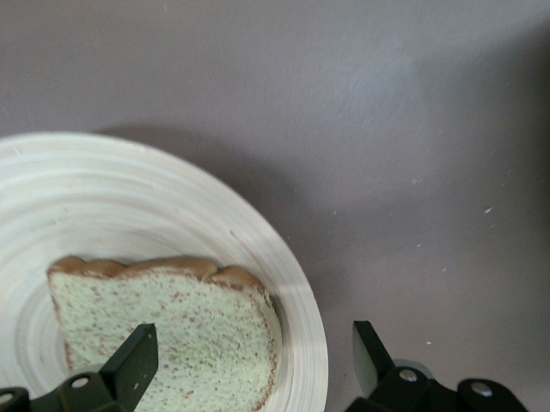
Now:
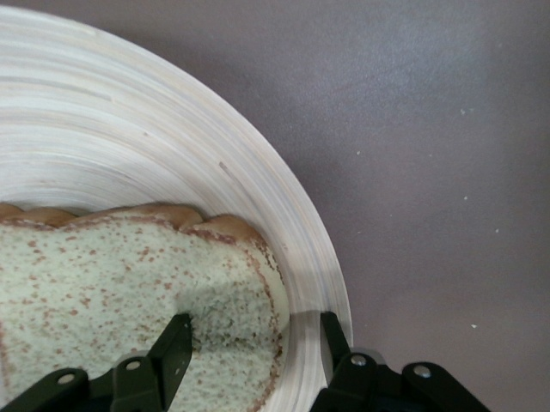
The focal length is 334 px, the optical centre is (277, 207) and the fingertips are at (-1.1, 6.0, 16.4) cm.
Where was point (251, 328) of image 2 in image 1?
[254, 349]
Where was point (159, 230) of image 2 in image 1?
[186, 280]
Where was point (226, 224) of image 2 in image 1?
[235, 275]
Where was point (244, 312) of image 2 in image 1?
[248, 338]
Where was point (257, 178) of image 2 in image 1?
[257, 242]
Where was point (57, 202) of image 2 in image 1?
[109, 255]
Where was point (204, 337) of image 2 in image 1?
[219, 357]
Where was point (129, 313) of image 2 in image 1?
[163, 339]
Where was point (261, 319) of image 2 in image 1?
[261, 343]
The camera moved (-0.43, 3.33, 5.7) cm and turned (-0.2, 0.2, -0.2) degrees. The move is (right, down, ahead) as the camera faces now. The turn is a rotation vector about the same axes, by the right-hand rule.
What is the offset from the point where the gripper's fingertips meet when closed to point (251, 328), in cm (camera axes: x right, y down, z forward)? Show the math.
In image 1: (254, 349)
Lens distortion: small
With the camera's turn undone = (254, 349) rotated by (0.2, -0.2, 0.2) degrees = (252, 348)
Disparity in y = 348 − 328 = 20 px
Pixels from centre = 348 − 207 = 141 px
Depth = (focal length × move down − pixels from centre × move ahead) / disparity = (334 × 3.33 − 141 × 5.7) / 20 = (1112.22 − 803.7) / 20 = 308.52 / 20 = 15.4 cm
Right of the camera = (x − centre x) × depth / focal length = (251 − 277) × 15.4 / 334 = -1.2 cm
Down from the camera = (y − centre y) × depth / focal length = (328 − 207) × 15.4 / 334 = 5.6 cm
From the fingertips = (right, down, depth) − fingertips = (-1.2, 5.6, 15.4) − (-1.1, 6.0, 16.4) = (-0.1, -0.4, -1.0) cm
Is that point where the fingertips would close? yes
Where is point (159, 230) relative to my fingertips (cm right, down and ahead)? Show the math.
In image 1: (186, 280)
Lens distortion: small
With the camera's turn undone = (186, 280) rotated by (0.2, -0.2, 0.2) degrees = (185, 279)
Disparity in y = 279 − 230 = 49 px
Pixels from centre = 279 − 207 = 72 px
Depth = (focal length × move down − pixels from centre × move ahead) / disparity = (334 × 3.33 − 72 × 5.7) / 49 = (1112.22 − 410.4) / 49 = 701.82 / 49 = 14.3 cm
Right of the camera = (x − centre x) × depth / focal length = (159 − 277) × 14.3 / 334 = -5.1 cm
Down from the camera = (y − centre y) × depth / focal length = (230 − 207) × 14.3 / 334 = 1.0 cm
From the fingertips = (right, down, depth) − fingertips = (-5.1, 1.0, 14.3) − (-1.1, 6.0, 16.4) = (-4.0, -5.0, -2.1) cm
Is that point where the fingertips would close? no
